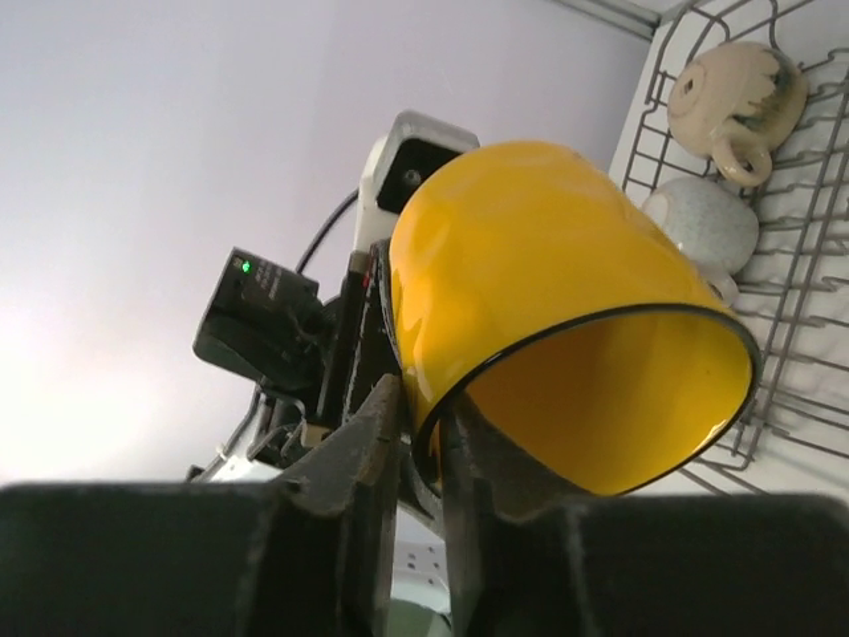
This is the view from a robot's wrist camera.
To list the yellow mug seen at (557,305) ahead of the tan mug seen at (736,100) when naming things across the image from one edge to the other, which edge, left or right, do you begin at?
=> Left
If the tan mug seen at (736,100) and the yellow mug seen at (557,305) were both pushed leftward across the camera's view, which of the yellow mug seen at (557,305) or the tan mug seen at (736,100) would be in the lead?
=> The yellow mug
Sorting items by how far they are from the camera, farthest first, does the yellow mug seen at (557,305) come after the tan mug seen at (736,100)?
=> Yes
